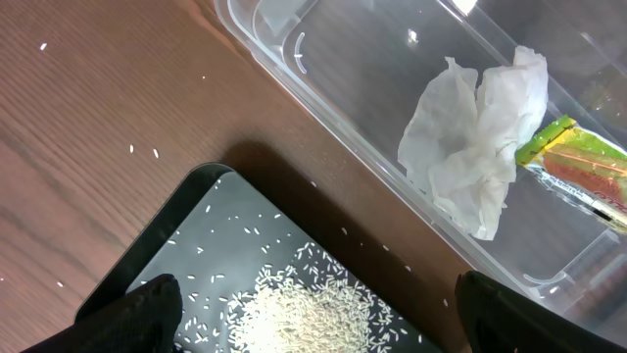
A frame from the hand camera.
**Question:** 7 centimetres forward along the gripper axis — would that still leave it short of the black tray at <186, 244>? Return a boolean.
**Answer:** True

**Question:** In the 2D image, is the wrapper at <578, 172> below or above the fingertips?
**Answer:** Above

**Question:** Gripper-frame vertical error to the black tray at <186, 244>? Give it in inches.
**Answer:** 3.9 inches down

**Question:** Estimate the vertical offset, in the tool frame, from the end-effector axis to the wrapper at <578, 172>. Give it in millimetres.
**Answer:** 24 millimetres down

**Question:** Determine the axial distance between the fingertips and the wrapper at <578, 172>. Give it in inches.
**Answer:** Around 5.3 inches

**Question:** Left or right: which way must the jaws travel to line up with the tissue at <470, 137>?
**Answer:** Right

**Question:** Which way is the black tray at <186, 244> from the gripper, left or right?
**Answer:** Left

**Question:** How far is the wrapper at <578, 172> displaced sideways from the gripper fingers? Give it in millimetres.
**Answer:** 189 millimetres to the right

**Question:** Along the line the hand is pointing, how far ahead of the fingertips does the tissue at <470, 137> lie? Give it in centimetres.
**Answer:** Around 14.3 centimetres

